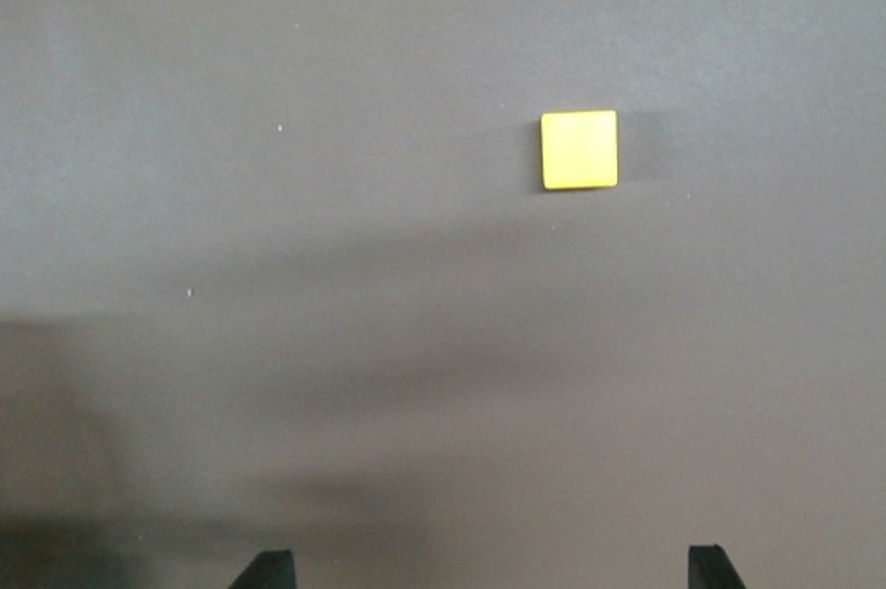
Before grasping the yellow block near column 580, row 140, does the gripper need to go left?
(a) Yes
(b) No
b
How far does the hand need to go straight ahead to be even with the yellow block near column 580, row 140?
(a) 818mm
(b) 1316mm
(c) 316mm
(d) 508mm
c
